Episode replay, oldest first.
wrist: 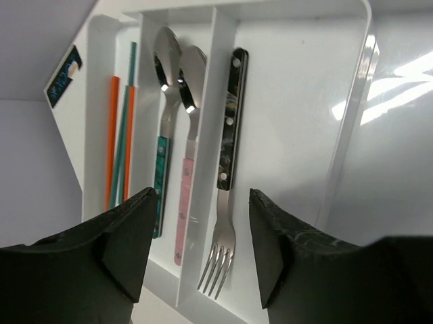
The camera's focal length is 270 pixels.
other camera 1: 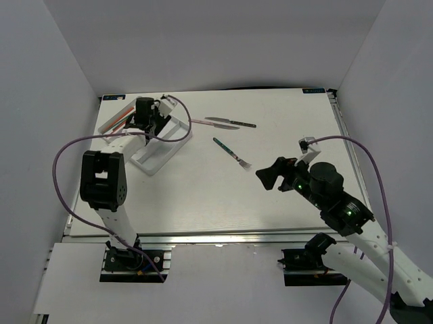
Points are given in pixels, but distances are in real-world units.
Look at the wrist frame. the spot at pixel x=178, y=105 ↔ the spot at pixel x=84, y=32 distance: 7.5 inches
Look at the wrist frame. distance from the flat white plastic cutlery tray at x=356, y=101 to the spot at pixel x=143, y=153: 7.6 inches
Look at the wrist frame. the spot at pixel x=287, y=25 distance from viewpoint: 7.4 inches
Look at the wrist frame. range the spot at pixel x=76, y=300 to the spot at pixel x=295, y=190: 6.6 inches
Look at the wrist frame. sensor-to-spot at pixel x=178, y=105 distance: 10.0 inches
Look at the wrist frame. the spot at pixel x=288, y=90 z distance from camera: 7.6 inches
